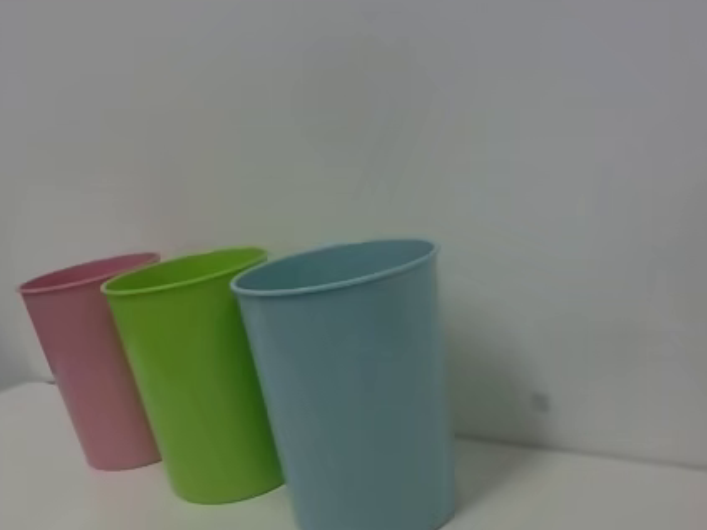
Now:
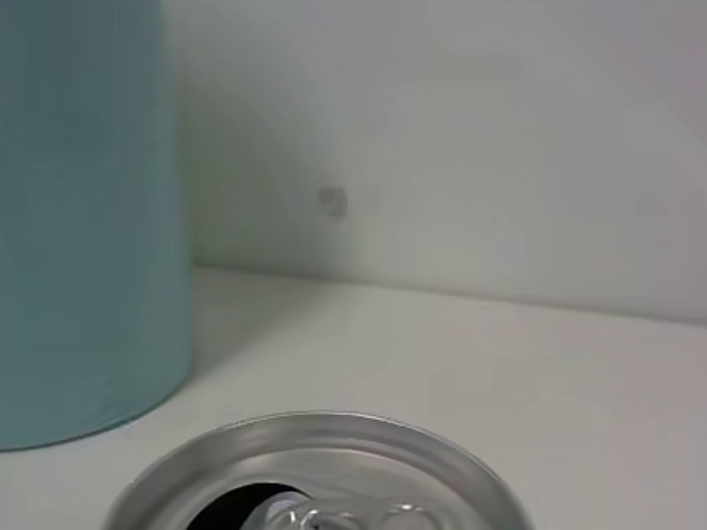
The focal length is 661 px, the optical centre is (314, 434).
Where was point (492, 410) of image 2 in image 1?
out of view
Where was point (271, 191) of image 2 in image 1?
[506, 396]
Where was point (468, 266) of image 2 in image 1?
[637, 443]
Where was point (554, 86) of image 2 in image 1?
[679, 342]
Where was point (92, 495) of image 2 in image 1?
out of view
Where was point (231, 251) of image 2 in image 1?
[480, 430]
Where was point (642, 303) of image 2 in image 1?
out of view
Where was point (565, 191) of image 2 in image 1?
[697, 399]
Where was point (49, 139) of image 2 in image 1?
[399, 413]
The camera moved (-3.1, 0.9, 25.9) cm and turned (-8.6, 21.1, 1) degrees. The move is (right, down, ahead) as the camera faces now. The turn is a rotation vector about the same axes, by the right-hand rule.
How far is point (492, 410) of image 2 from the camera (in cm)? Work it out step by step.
Same point in image 1: out of view, so can't triangulate
Estimated depth ≈ 28.7 cm
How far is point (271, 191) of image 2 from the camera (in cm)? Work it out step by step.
Same point in image 1: (506, 396)
Lens distortion: small
Corrected for the turn = (506, 396) rotated by (8.6, -21.1, -1) degrees = (257, 296)
Parallax in y = 296 - 191 = 105 px
Pixels from centre = 296 - 434 = -138 px
Depth = (focal length × move down - pixels from centre × move ahead) / parallax = (661 × 0.9 - (-138) × 25.9) / 105 = (594.9 - (-3574.2)) / 105 = 4169.1 / 105 = 39.7 cm
